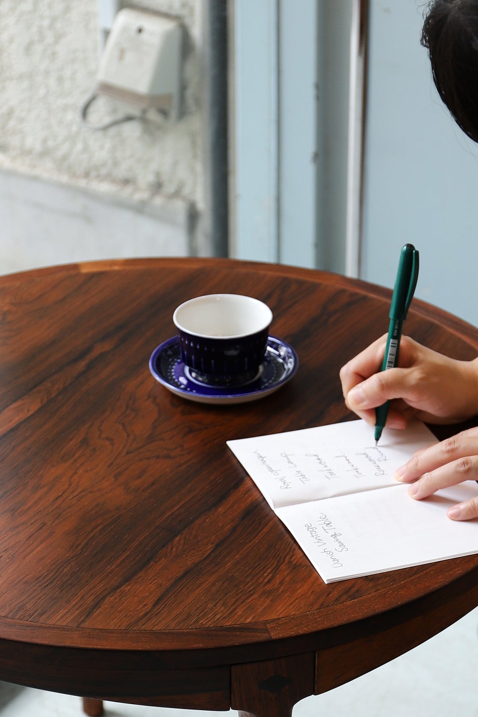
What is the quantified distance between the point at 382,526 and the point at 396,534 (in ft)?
0.05

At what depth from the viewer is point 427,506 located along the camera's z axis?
1079mm

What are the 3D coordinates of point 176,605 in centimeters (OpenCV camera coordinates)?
(-4, 17, 96)

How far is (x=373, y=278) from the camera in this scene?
210cm

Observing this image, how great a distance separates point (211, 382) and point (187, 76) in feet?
3.05

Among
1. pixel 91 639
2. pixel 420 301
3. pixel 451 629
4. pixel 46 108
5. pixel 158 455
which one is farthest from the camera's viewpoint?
pixel 46 108

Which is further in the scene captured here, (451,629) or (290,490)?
(451,629)

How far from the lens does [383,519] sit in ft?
3.48

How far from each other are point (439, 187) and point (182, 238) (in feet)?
1.28

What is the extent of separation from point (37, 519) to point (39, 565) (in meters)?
0.06

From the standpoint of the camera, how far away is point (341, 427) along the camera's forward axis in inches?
46.3

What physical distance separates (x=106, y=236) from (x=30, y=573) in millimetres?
1194

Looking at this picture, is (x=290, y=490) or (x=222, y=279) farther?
(x=222, y=279)

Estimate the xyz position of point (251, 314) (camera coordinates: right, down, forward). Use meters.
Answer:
(0.01, -0.04, 1.24)

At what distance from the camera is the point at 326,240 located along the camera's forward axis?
215 cm

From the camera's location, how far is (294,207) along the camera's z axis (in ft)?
6.94

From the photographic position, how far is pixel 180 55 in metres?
2.01

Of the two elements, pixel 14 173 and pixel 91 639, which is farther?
pixel 14 173

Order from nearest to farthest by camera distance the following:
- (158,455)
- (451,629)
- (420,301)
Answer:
(158,455) → (420,301) → (451,629)

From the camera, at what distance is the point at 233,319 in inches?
49.2

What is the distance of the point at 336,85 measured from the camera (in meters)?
2.03

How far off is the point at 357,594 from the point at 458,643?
2.63 ft

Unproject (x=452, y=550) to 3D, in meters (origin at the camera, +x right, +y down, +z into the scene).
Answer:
(0.15, 0.14, 1.02)
